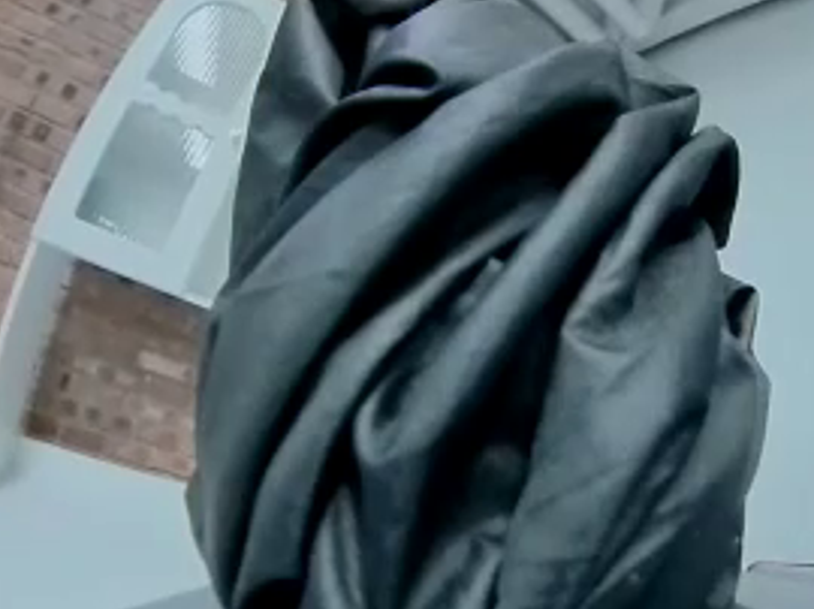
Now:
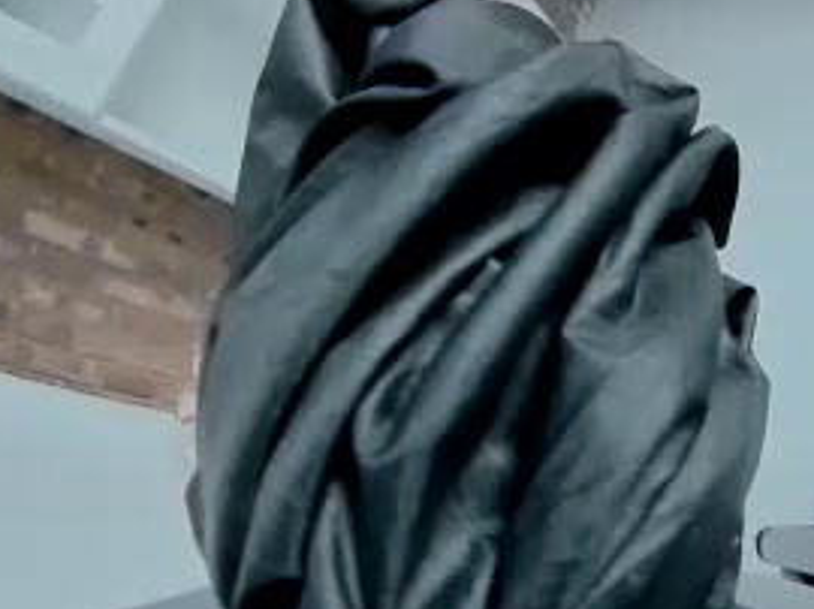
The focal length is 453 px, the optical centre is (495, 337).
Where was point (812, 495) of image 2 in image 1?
[800, 541]
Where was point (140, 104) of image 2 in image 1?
[215, 273]
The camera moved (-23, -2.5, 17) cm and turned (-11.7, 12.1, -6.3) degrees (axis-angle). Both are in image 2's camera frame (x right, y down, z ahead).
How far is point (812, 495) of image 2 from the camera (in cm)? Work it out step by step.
Match in image 1: (800, 541)
Lens distortion: too large to triangulate
Estimated depth ≈ 74.2 cm
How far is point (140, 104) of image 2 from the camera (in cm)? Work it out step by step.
Match in image 1: (215, 273)
Lens distortion: too large to triangulate
Estimated depth ≈ 59.7 cm
